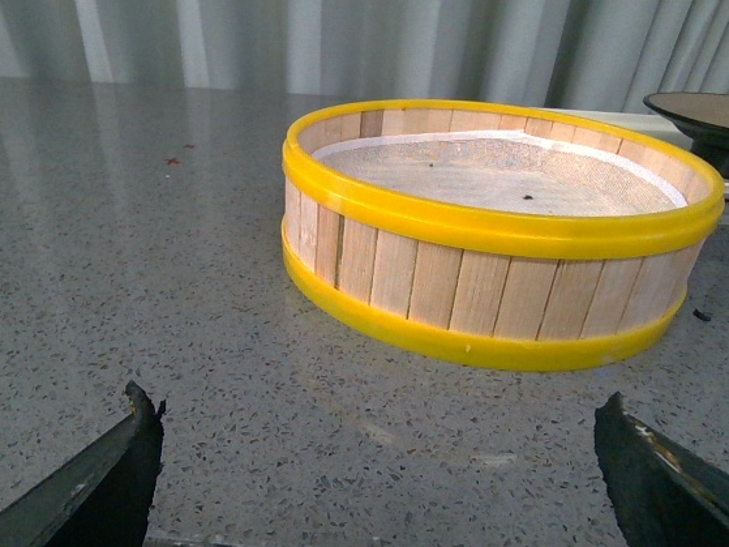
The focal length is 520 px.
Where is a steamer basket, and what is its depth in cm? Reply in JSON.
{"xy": [497, 243], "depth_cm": 18.9}
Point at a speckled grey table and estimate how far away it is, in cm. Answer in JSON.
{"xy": [107, 229], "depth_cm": 32.3}
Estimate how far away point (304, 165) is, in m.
0.23
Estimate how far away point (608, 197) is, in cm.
32.1
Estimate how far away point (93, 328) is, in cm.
23.3
